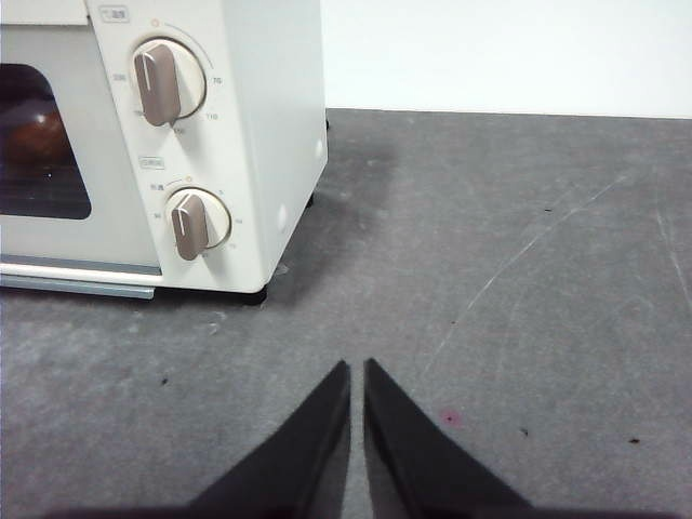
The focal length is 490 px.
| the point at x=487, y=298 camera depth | 333 mm |
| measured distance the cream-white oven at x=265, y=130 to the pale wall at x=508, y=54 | 469 mm |
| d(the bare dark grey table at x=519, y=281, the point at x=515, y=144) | 283 mm |
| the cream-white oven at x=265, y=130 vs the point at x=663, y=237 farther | the point at x=663, y=237 |
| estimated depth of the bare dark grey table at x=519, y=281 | 349 mm |
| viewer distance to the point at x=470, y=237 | 401 mm |
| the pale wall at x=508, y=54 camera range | 623 mm |
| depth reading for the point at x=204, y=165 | 250 mm |
